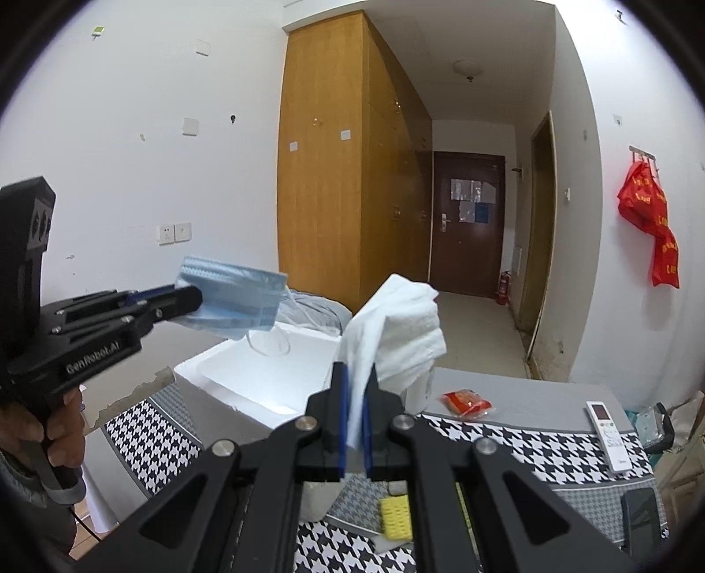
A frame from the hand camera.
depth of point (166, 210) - 950 millimeters
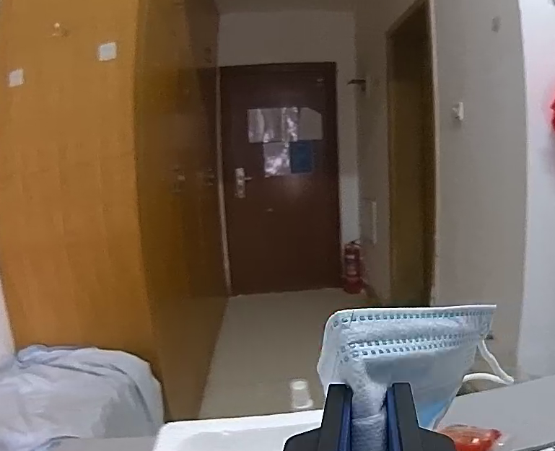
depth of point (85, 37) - 1307 millimeters
